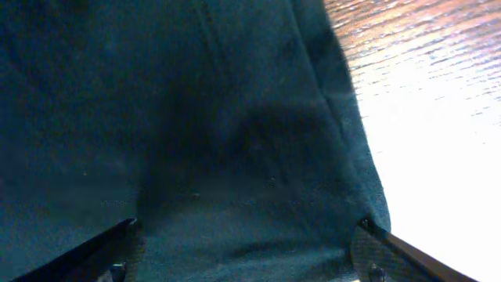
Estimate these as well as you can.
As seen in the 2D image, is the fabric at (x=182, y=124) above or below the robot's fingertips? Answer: The fabric at (x=182, y=124) appears above the robot's fingertips in the 2D image.
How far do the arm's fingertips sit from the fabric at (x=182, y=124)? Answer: It's 4.7 cm.
